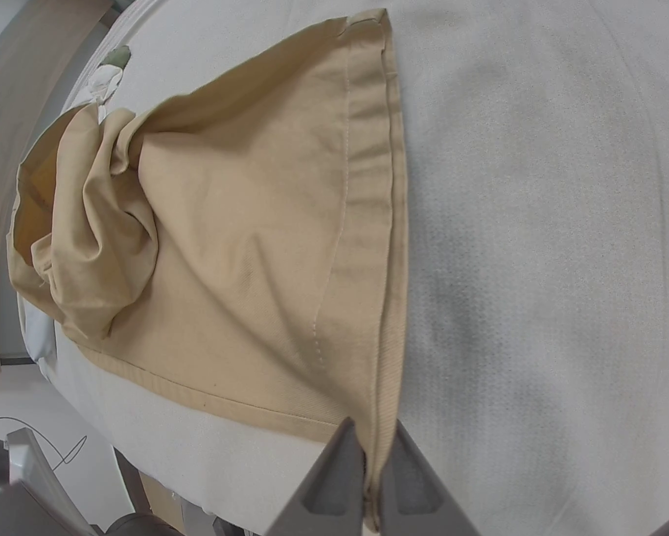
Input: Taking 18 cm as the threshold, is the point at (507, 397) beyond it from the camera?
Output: No.
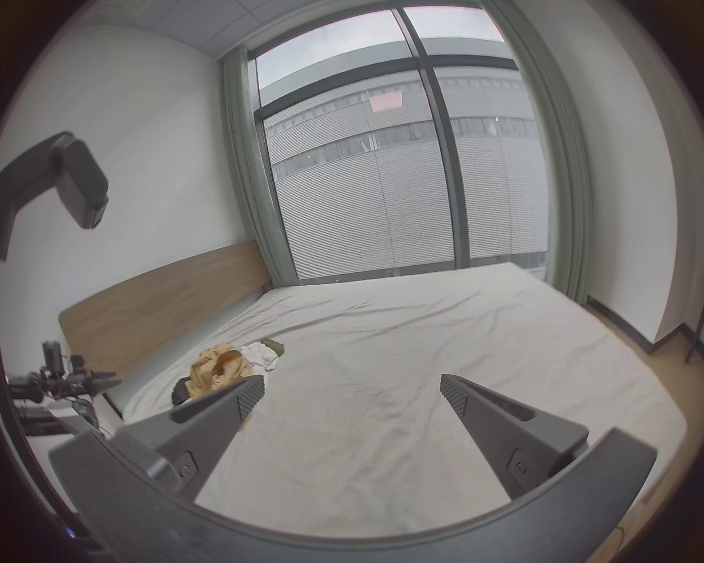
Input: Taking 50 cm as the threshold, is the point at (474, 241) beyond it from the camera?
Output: Yes.
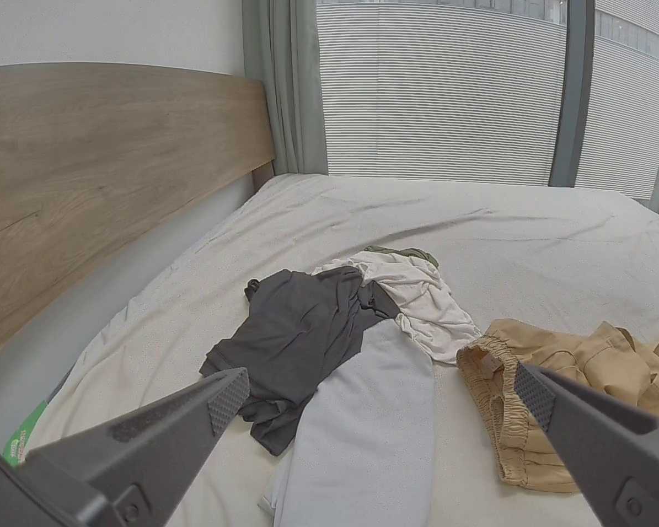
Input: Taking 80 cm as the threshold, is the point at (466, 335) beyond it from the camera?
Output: No.
